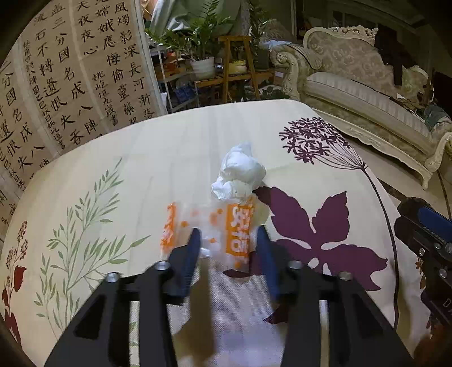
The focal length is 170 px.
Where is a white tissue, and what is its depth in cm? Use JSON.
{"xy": [240, 175], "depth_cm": 12.8}
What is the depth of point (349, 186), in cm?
14.8
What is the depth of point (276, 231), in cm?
13.0
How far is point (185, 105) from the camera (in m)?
1.21
